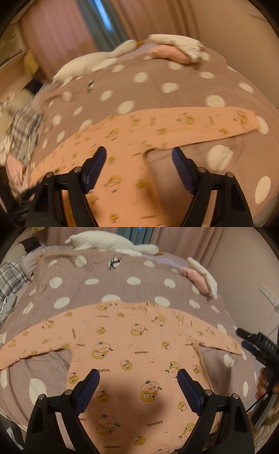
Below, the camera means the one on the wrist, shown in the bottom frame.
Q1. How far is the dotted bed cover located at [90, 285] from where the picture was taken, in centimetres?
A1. approximately 39.2 centimetres

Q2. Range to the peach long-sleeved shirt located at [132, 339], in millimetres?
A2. approximately 270 millimetres

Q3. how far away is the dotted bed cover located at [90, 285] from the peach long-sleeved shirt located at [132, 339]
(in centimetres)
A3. approximately 33.8 centimetres

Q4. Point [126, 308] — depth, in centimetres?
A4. approximately 33.5 centimetres

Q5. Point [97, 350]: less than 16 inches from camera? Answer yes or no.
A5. yes

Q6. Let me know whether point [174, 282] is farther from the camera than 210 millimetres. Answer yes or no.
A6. yes

